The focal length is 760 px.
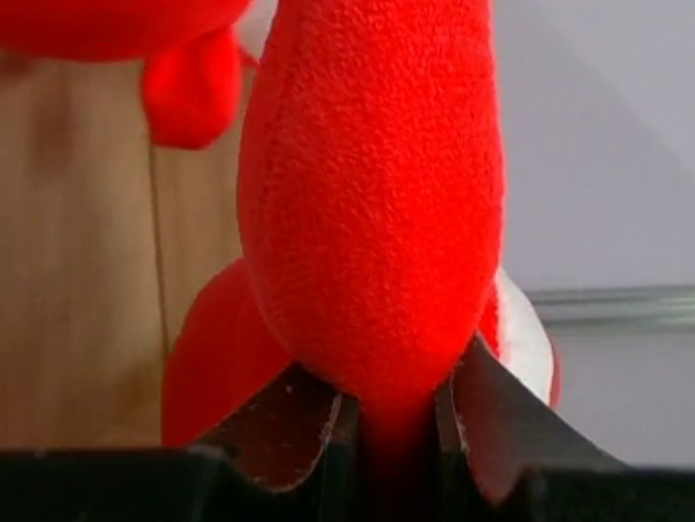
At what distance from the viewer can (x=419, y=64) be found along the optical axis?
0.317ft

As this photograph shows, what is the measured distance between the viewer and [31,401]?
23.7cm

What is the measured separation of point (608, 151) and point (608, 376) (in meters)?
0.210

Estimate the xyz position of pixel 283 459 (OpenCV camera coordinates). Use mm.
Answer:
(-6, 19, 76)

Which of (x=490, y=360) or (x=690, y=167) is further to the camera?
(x=690, y=167)

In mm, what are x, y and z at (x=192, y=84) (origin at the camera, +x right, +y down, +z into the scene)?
(-44, -50, 217)

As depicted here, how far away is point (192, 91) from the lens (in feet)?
0.712

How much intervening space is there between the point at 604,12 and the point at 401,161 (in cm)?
53.6

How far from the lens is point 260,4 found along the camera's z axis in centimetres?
22.1

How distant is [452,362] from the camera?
0.102 m

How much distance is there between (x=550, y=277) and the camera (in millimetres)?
706

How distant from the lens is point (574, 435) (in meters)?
0.081

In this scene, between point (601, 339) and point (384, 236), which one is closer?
point (384, 236)

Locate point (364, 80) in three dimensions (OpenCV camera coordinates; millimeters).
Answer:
(2, -23, 96)

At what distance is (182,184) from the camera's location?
0.324 m

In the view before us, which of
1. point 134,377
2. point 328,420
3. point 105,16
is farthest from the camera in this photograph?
point 134,377

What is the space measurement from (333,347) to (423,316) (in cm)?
1.2

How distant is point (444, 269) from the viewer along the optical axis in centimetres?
9.9

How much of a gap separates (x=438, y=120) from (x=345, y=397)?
0.122ft

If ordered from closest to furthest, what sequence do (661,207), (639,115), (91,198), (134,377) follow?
(91,198)
(134,377)
(639,115)
(661,207)

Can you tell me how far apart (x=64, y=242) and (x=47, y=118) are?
0.132 ft

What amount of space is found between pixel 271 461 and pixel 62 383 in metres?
0.198

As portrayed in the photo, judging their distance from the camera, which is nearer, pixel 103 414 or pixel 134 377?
pixel 103 414
